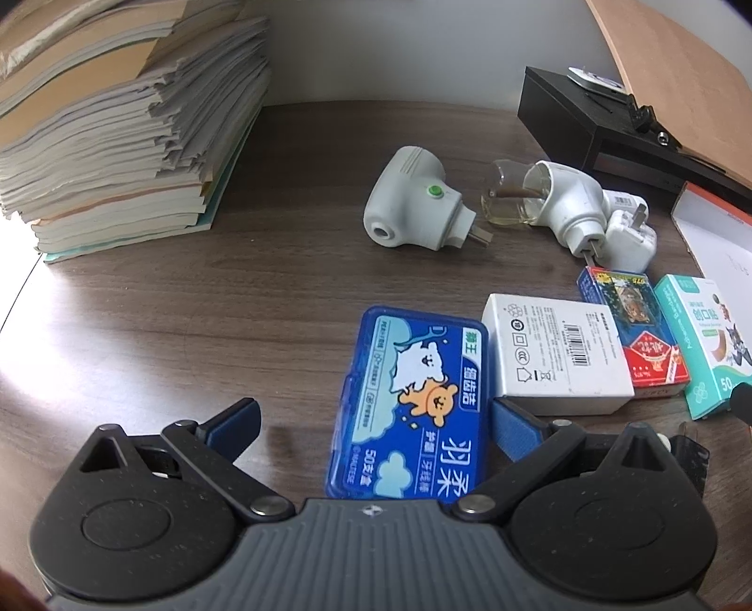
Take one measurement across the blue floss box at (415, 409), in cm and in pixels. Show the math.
Real size ≈ 5.7 cm
Edges: (340, 399), (486, 420)
Apparent size = sqrt((486 - 340)^2 + (420 - 399)^2) = 148 px
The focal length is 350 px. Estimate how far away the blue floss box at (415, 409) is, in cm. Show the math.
Distance = focal length * real size / apparent size = 350 * 5.7 / 148 = 13.5 cm
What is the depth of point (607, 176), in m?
0.300
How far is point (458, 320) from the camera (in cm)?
15.2
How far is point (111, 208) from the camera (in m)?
0.205
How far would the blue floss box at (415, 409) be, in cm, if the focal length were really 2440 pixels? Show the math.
Distance = focal length * real size / apparent size = 2440 * 5.7 / 148 = 94.0 cm
